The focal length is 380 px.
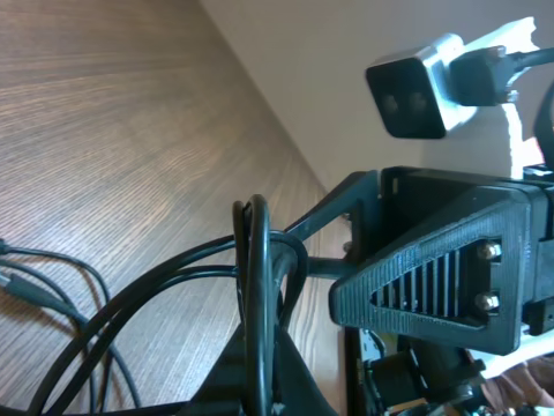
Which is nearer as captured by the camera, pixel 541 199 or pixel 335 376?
pixel 541 199

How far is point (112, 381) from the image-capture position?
9.02 inches

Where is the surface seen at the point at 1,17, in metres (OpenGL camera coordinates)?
(-0.224, 0.155, -0.296)

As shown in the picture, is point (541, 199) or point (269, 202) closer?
point (541, 199)

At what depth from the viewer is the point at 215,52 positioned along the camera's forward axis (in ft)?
2.405

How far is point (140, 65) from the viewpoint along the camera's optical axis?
17.92 inches

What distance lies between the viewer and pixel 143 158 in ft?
1.211

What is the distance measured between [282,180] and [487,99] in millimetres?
543

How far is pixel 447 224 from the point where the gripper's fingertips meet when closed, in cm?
8.1

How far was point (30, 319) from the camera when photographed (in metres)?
0.205

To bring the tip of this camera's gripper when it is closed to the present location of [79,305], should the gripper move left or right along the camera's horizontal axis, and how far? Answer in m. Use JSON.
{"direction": "left", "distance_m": 0.123}

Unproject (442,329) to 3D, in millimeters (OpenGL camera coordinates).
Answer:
(61, -45, -140)

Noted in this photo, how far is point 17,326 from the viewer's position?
0.198 m

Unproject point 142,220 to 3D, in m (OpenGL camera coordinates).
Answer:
(-0.118, -0.011, -0.325)

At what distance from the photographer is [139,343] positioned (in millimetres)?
260

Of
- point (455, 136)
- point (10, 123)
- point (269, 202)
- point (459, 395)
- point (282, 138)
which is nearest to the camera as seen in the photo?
point (455, 136)

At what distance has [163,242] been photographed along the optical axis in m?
0.334

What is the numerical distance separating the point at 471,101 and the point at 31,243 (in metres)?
0.255

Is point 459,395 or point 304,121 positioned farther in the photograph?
point 304,121

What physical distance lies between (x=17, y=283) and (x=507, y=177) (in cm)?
25.8

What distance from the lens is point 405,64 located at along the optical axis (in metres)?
0.170

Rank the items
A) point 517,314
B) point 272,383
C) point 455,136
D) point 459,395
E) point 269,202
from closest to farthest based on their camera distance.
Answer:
1. point 272,383
2. point 517,314
3. point 455,136
4. point 459,395
5. point 269,202

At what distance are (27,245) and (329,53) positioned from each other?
74.9 centimetres

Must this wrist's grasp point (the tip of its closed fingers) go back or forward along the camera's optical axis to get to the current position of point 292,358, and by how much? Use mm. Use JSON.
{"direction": "back", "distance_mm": 23}

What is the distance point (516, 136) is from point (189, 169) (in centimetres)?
33.6

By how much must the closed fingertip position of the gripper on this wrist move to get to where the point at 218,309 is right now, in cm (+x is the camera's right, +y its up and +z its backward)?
(-5.2, -6.2, -26.1)

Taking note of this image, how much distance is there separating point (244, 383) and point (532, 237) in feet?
0.433
